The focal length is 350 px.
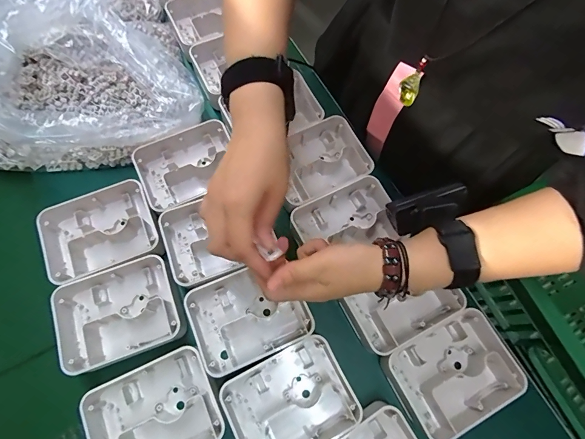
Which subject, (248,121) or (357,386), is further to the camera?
(357,386)

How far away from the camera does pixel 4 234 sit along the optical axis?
46.3 centimetres

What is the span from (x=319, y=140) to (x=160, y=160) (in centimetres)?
22.5

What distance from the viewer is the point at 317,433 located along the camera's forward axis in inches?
14.44

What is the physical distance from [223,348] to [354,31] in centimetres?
40.8

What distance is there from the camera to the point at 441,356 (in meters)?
0.417

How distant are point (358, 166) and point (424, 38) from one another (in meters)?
0.244

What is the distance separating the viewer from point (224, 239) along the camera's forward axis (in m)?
0.280

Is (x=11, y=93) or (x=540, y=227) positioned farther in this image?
(x=11, y=93)

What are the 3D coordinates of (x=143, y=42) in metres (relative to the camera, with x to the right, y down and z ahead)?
(-0.209, -0.248, 0.479)

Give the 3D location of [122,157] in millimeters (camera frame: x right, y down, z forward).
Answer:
(-230, -84, 461)

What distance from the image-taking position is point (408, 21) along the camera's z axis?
250mm

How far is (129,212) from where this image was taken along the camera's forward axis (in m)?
0.435

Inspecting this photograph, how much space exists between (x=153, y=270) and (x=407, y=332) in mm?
316

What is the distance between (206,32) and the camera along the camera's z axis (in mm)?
549

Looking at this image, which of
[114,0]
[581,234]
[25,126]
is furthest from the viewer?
[114,0]

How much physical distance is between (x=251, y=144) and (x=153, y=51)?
32.5 centimetres

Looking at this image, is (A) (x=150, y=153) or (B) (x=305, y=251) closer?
(B) (x=305, y=251)

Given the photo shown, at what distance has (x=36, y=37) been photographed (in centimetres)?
43.2

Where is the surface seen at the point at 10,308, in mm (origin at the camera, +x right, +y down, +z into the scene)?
(-363, 115, 431)

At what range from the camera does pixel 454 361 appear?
1.358 ft

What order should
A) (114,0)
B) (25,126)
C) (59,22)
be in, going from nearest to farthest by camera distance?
1. (25,126)
2. (59,22)
3. (114,0)

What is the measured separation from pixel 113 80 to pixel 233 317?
366 millimetres
